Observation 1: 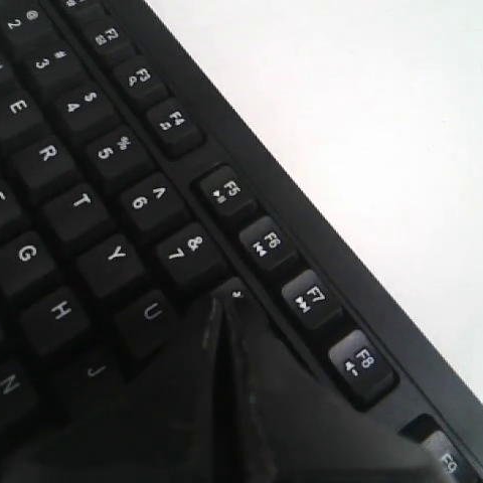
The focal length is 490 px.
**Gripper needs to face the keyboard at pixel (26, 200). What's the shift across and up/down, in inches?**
left by 2.1, then up by 1.2

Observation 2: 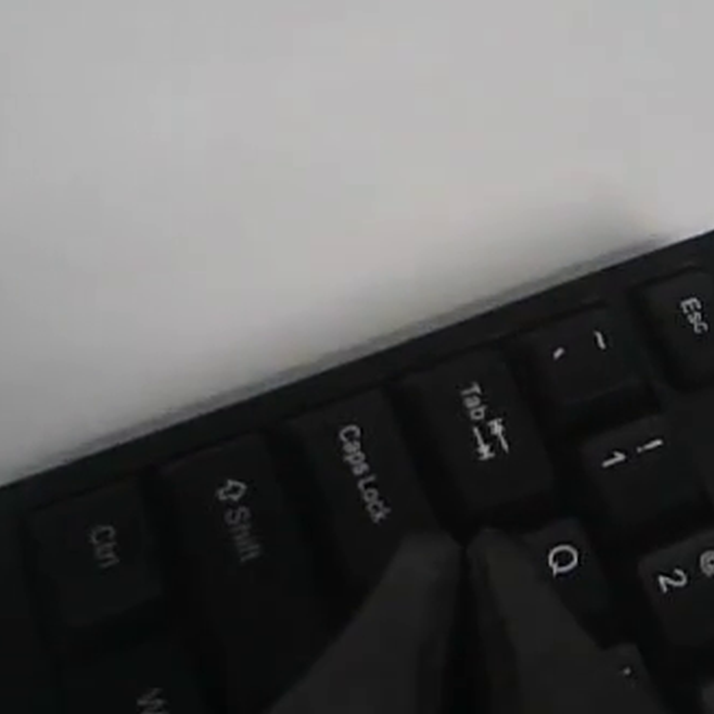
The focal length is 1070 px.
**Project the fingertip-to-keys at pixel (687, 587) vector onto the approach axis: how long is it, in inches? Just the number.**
1.2

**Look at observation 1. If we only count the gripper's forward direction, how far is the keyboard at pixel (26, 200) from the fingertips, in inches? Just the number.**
1.3

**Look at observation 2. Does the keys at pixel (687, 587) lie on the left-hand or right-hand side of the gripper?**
right

